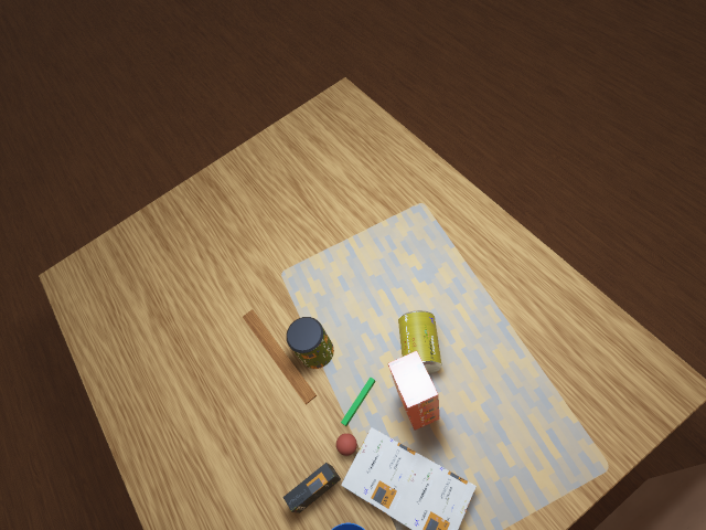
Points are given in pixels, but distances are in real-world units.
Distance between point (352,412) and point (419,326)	21.1 centimeters
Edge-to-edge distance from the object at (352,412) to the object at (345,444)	1.6 centimeters
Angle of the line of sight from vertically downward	30 deg
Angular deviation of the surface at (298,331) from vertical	90 deg
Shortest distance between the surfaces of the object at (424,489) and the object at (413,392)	3.5 centimeters
